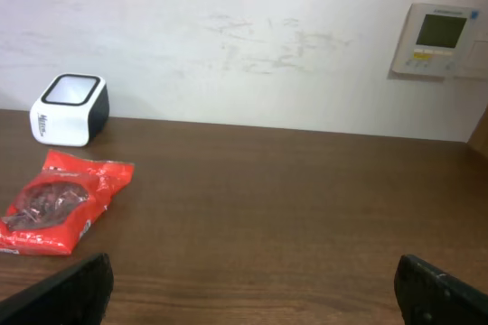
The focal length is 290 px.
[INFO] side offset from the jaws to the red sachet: Left by 21 centimeters.
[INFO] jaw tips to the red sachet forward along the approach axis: 19 centimeters.
